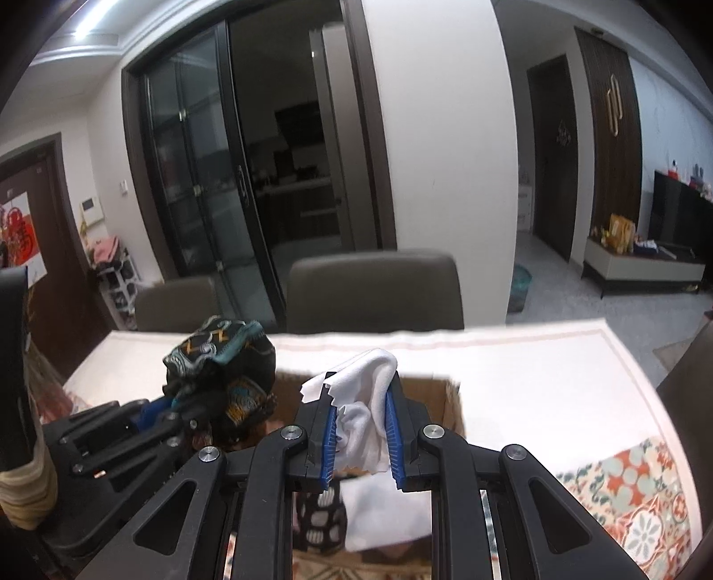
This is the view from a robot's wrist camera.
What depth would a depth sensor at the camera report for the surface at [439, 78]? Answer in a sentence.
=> The surface at [439, 78] lies at roughly 31.9 inches from the camera.
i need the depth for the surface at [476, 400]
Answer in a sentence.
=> From the viewpoint of this photo, the surface at [476, 400] is 13.7 inches away.
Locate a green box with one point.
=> I can't answer that: there isn't a green box in the photo.
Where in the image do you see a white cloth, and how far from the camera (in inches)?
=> [363, 402], 4.4 inches
